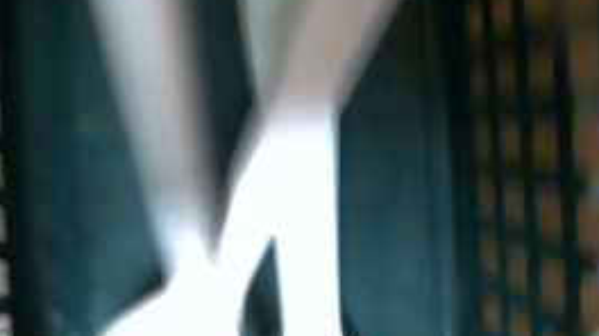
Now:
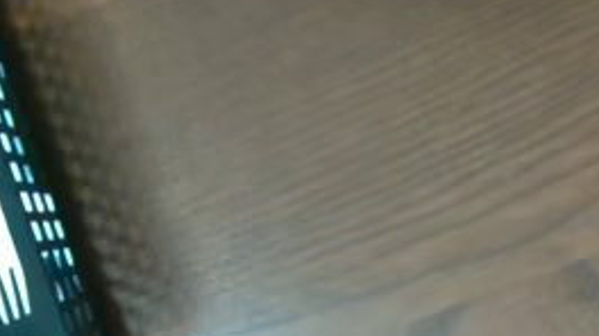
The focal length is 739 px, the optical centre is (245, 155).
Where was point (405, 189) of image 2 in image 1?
out of view
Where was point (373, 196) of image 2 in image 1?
out of view
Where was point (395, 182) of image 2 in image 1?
out of view
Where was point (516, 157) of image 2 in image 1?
out of view
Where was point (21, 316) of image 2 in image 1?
out of view
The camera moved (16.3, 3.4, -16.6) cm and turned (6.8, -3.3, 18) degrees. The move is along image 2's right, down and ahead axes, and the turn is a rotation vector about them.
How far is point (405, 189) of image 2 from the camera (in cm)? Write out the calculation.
Match in image 1: out of view, so can't triangulate
Depth: about 32.1 cm
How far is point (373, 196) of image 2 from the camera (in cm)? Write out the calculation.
Match in image 1: out of view, so can't triangulate
Depth: about 32.2 cm
